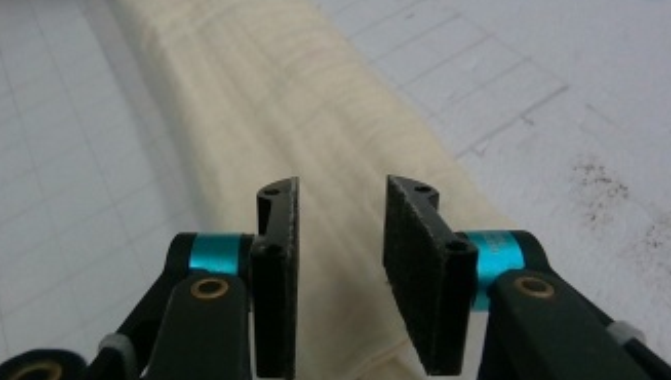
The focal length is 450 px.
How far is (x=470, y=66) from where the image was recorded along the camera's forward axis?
0.606 ft

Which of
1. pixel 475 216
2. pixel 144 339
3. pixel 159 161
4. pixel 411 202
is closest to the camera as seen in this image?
pixel 144 339

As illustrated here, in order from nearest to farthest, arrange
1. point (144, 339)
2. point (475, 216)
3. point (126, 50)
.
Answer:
1. point (144, 339)
2. point (475, 216)
3. point (126, 50)

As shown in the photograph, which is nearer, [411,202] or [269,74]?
[411,202]

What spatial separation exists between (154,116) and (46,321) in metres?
0.091

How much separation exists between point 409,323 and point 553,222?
0.260ft

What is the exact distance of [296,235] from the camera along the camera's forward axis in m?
0.084

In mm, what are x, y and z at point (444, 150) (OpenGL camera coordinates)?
(36, 13, -152)

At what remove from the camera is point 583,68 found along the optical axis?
179 mm

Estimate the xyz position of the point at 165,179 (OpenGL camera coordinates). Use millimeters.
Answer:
(-65, 4, -165)

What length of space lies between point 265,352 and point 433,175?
0.078 m

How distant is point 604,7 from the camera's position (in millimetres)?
198

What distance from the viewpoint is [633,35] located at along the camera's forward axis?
187 millimetres

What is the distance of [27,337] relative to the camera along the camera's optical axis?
0.436 feet

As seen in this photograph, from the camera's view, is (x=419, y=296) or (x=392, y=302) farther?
(x=392, y=302)

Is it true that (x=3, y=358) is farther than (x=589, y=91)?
No

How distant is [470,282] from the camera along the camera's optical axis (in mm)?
72

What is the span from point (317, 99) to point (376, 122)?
2.6 cm

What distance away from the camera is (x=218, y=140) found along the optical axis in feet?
0.534

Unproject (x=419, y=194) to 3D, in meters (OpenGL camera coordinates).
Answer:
(0.017, -0.001, -0.092)

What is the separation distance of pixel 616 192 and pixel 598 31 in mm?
79

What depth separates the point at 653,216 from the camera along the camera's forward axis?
14.2 cm

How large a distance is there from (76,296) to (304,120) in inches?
3.84
